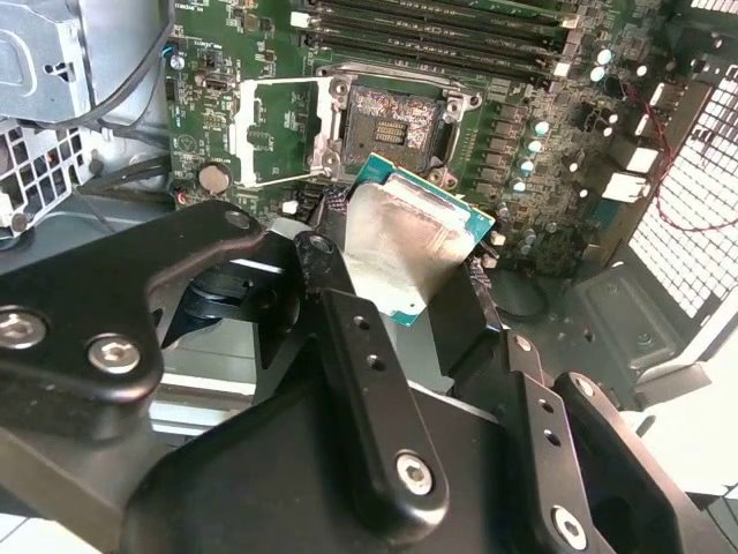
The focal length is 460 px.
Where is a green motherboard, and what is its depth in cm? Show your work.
Location: (492, 98)
Edges: (172, 137), (615, 137)
Apparent size = 615 - 172 = 443 px
Physical size ~ 28.8 cm
Depth = focal length * physical size / apparent size = 460 * 28.8 / 443 = 29.9 cm
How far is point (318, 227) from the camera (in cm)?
13.9
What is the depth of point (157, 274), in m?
0.077
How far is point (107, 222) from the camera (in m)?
0.311
